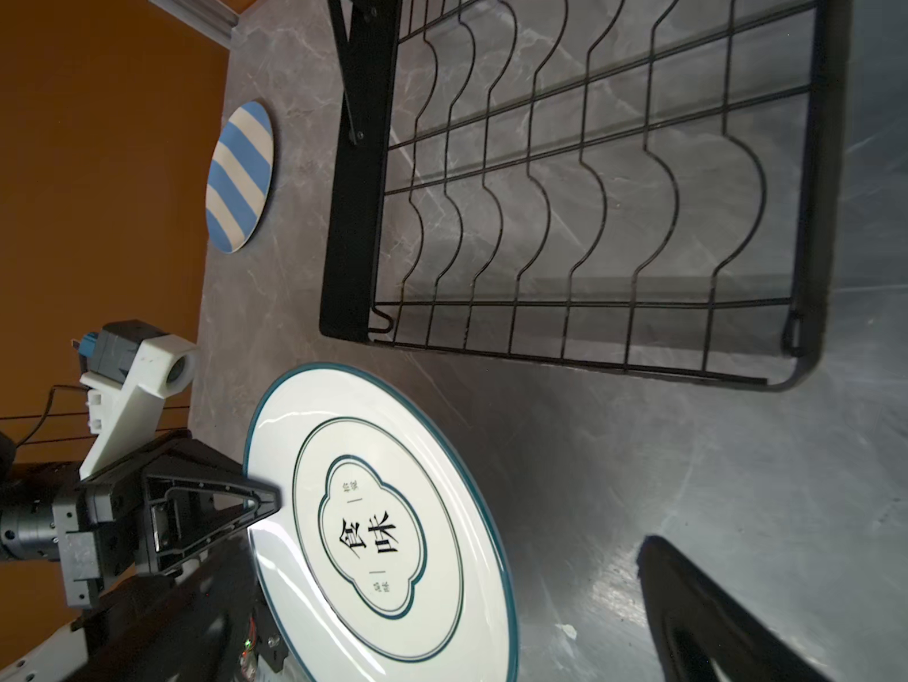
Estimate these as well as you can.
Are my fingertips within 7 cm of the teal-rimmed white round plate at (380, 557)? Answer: No
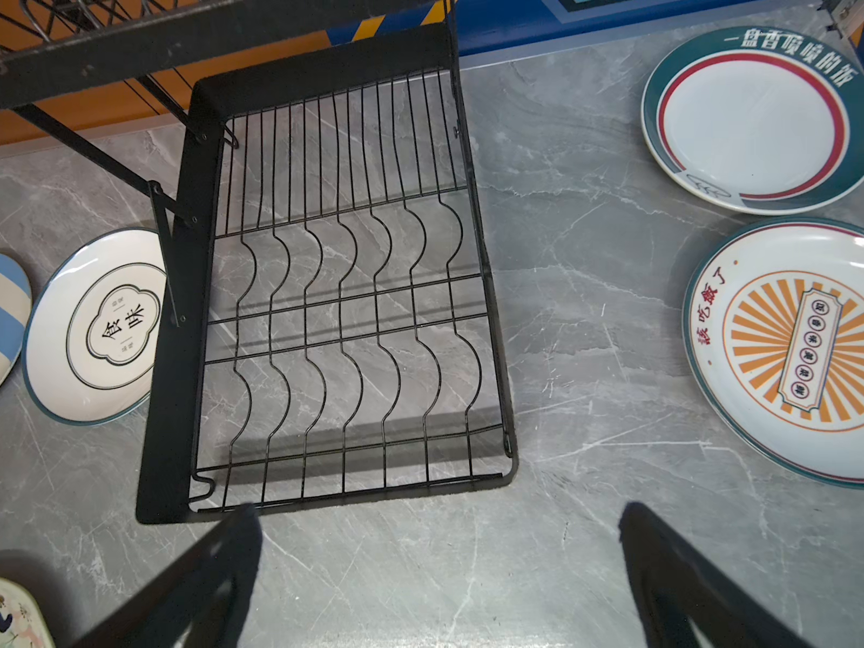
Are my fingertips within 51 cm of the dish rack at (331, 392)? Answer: Yes
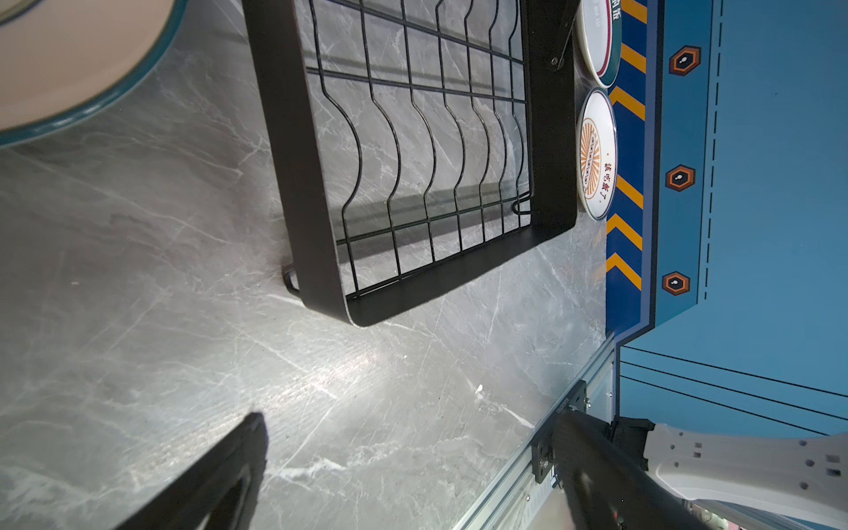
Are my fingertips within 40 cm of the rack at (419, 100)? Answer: Yes
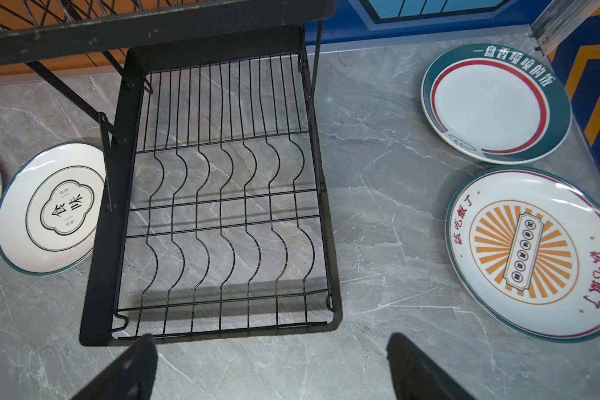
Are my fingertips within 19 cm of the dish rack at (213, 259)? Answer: No
